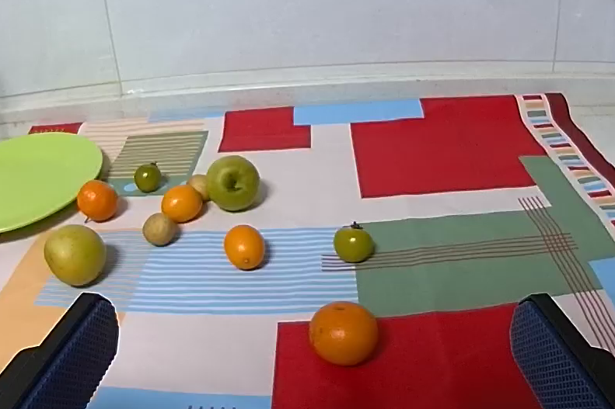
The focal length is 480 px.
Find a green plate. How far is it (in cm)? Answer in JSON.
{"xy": [11, 185], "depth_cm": 47.0}
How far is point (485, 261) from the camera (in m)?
0.346
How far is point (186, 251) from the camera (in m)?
0.377
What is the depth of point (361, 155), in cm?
50.3
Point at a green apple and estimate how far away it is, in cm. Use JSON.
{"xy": [231, 178], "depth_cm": 40.9}
